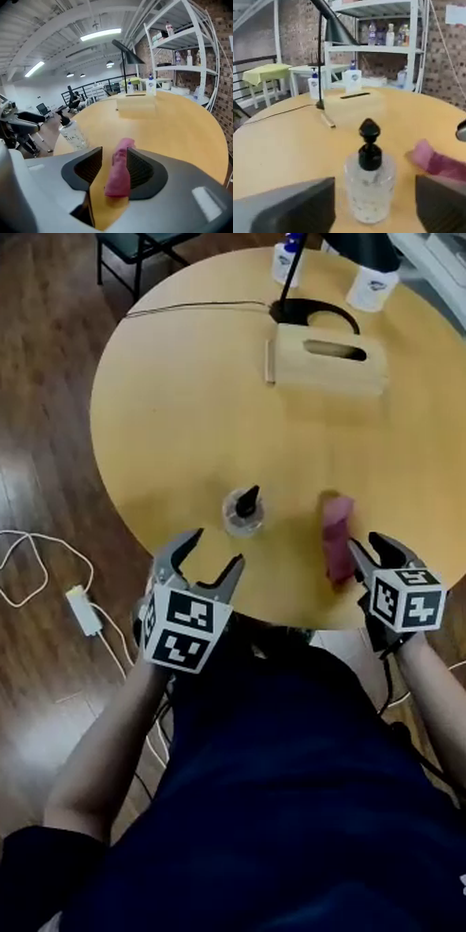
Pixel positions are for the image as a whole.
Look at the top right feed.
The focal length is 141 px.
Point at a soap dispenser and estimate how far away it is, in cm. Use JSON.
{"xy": [370, 185], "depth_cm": 15.3}
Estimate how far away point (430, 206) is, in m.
0.075
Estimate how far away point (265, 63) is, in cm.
284.5
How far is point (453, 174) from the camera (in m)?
0.264
